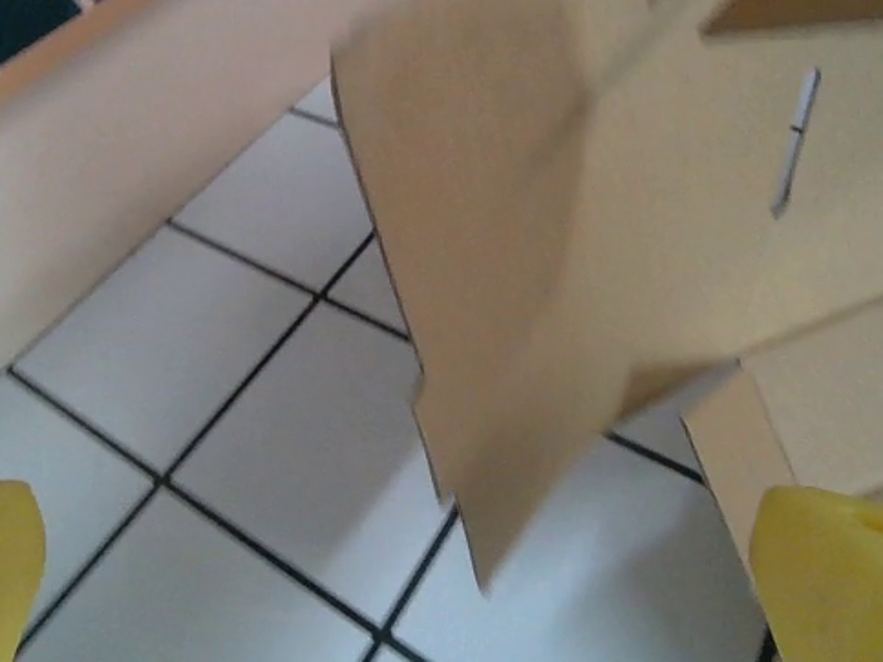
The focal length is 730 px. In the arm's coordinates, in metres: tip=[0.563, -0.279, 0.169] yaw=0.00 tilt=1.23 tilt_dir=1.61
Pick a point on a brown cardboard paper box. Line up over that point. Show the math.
Brown cardboard paper box: pixel (565, 117)
Where the gripper would land: below the image
Offset right in the image ≈ 0.031 m
Offset up in the image ≈ 0.061 m
Image right, in the arm's axes = (cos(yaw), sin(yaw)) = (cos(0.00), sin(0.00)) = (1.000, 0.000)
Image up, in the arm's axes = (-sin(yaw), cos(yaw)) = (0.000, 1.000)
Move = offset right × image right + offset up × image up = 0.031 × (1.000, 0.000) + 0.061 × (0.000, 1.000) = (0.031, 0.061) m
New position = tip + move = (0.563, -0.279) + (0.031, 0.061) = (0.594, -0.218) m
Length of the move = √(0.031² + 0.061²) = 0.068 m
Lined up before moving (within 0.02 m)? 0.068 ≥ 0.02, so no
